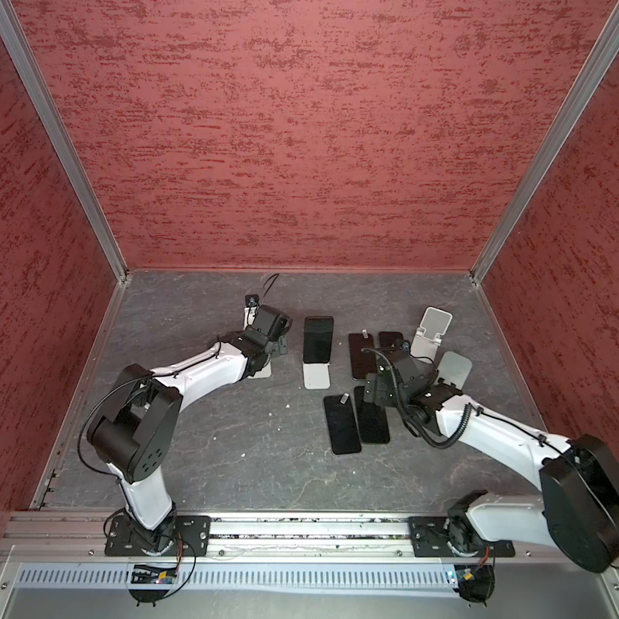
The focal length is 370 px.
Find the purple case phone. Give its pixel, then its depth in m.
(344, 433), 0.891 m
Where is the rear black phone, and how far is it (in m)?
(317, 334), 0.918 m
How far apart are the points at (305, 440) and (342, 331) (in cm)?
34.0
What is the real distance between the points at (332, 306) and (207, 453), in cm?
54.7
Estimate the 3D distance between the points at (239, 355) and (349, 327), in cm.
52.6
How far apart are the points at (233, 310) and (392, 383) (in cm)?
58.3
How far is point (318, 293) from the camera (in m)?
1.184
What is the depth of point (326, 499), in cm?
80.8
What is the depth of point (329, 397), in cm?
95.8
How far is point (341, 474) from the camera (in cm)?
84.1
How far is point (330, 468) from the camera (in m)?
0.844
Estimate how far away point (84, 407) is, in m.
0.945
